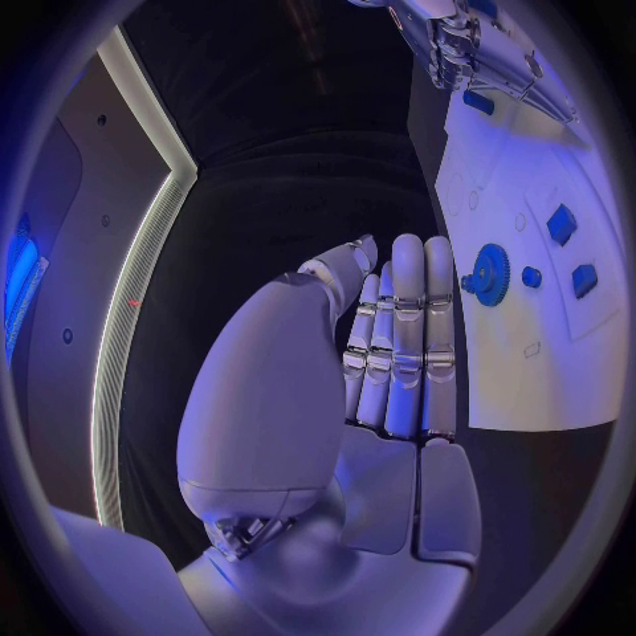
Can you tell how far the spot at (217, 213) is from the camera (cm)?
87.8 centimetres, roughly.
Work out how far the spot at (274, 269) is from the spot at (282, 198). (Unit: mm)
About 323 millimetres apart.
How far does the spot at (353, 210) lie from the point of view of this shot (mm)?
Depth: 668 millimetres.
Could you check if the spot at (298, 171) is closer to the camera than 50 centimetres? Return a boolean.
false
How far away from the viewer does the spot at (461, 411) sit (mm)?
About 217 millimetres from the camera.
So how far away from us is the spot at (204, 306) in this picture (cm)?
71.5 centimetres.
